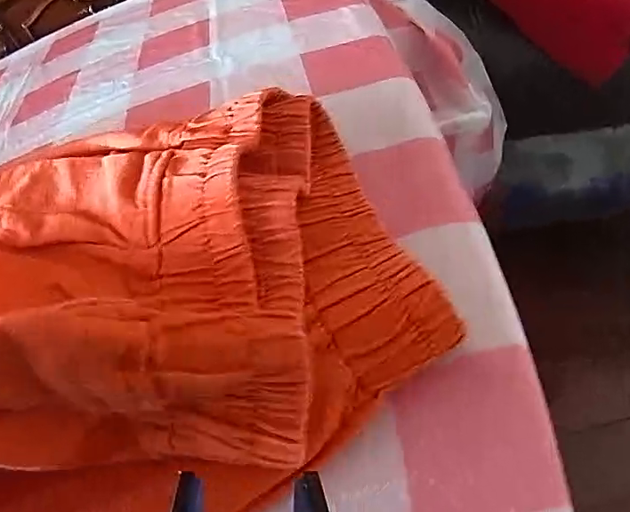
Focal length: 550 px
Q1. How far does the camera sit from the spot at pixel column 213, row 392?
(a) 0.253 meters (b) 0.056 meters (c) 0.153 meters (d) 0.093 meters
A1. c

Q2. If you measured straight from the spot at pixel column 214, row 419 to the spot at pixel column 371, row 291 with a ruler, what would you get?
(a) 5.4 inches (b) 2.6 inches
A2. b

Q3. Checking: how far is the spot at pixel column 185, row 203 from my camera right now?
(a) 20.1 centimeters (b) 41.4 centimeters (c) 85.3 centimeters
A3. a

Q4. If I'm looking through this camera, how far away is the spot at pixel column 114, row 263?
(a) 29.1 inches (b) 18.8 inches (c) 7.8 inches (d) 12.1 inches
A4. c

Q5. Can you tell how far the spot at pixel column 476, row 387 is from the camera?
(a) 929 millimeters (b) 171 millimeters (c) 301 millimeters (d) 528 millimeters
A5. b

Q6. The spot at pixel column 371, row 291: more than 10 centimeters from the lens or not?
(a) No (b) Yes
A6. b

